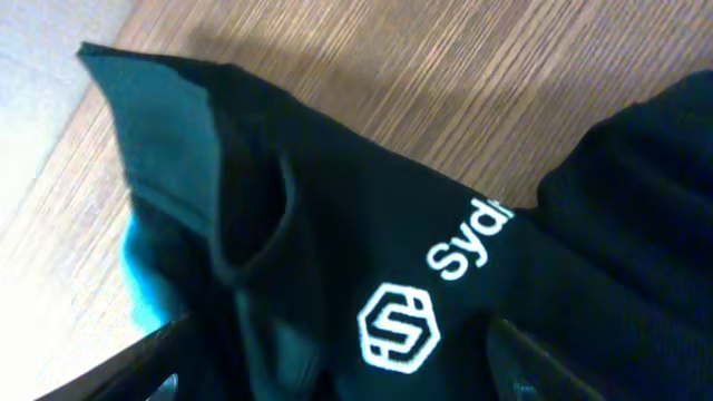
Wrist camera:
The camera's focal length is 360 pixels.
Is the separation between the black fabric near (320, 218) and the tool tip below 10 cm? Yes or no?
Yes
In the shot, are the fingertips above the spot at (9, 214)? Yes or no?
No
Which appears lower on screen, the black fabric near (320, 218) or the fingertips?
The fingertips
